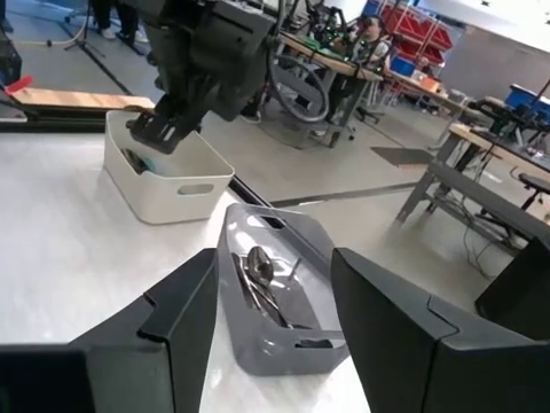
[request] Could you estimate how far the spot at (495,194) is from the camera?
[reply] Approximately 2.65 metres.
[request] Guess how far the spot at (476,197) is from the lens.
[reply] 2.73 metres.
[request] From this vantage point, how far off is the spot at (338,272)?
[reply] It's 0.10 metres away.
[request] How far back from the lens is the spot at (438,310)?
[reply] It's about 0.07 metres away.
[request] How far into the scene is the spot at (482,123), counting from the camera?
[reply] Around 2.99 metres.
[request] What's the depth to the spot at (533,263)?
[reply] I'd estimate 2.10 metres.
